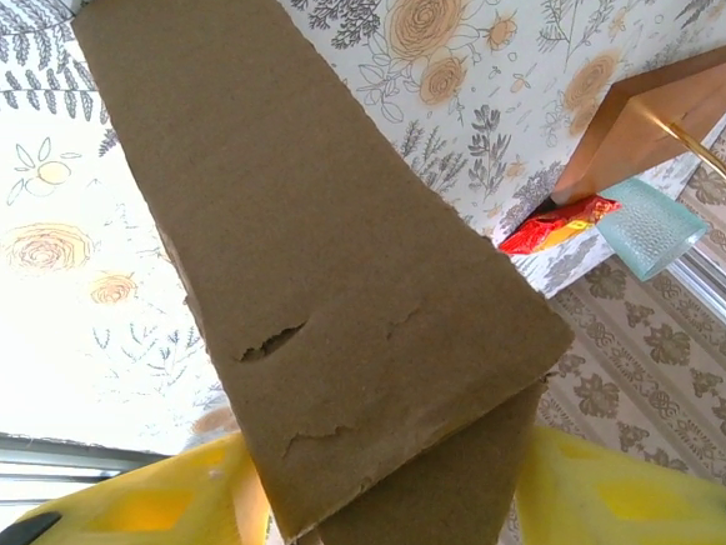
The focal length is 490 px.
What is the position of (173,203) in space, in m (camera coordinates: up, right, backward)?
(0.015, -0.041, -0.106)

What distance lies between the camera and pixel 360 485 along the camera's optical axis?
0.249ft

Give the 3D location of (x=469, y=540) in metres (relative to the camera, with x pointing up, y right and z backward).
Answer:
(-0.041, 0.016, -0.074)

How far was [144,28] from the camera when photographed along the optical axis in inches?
5.28

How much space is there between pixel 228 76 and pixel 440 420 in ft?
0.31

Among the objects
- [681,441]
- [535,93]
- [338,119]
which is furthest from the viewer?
[681,441]

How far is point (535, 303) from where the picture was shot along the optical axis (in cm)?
8.2

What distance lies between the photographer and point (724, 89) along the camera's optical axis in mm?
427

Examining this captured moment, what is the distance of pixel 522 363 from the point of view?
0.08 metres

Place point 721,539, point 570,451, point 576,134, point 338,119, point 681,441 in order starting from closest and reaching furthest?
point 721,539 < point 570,451 < point 338,119 < point 576,134 < point 681,441

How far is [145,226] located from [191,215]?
0.14 metres

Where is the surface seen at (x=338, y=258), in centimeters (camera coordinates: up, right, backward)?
(0.3, -0.5, -9.2)

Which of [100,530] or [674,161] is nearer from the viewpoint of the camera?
[100,530]

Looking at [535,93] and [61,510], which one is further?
[535,93]

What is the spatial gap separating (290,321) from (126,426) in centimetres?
32.8

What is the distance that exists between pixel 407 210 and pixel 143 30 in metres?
0.10

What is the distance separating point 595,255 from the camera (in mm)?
706

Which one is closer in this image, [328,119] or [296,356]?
[296,356]

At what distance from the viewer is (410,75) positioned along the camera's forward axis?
0.784 ft

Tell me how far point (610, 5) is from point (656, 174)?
1.179 ft

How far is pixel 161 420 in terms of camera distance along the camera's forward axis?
0.38m

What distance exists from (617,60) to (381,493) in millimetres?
354

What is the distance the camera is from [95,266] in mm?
227
